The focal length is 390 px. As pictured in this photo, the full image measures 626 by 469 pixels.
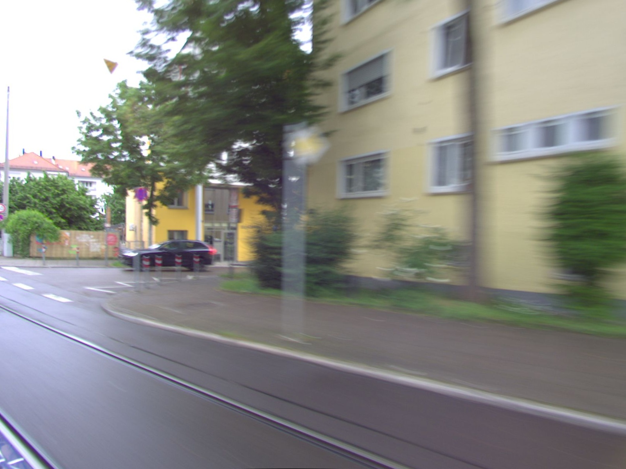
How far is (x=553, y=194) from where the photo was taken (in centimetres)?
656

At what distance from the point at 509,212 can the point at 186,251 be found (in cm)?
1594

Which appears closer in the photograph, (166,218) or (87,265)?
(87,265)

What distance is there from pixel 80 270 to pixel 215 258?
6.89 meters

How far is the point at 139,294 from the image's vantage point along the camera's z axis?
1146cm

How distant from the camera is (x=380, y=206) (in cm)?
1180

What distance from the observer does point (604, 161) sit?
19.5 feet

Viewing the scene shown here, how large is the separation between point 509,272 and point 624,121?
3290 millimetres

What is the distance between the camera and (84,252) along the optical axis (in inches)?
927

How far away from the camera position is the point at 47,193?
2763 cm

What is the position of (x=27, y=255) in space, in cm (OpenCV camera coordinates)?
(-1672, 120, 2204)

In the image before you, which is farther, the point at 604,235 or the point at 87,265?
the point at 87,265

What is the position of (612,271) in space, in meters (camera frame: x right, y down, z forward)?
(4.31, 0.51, 5.86)

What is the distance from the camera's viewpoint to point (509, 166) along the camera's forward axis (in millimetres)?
8494

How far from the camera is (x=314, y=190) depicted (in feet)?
48.3

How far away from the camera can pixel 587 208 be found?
5.92 m

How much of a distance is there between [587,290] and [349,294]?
491 centimetres

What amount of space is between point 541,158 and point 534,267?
2149 millimetres

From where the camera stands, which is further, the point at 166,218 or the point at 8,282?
the point at 166,218

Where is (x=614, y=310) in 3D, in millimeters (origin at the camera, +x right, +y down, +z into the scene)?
(4402, 1085, 5944)

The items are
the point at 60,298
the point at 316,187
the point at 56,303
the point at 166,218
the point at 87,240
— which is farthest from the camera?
the point at 166,218

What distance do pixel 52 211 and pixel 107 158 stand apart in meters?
11.7

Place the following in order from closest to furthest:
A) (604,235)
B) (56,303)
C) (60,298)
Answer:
(604,235) → (56,303) → (60,298)
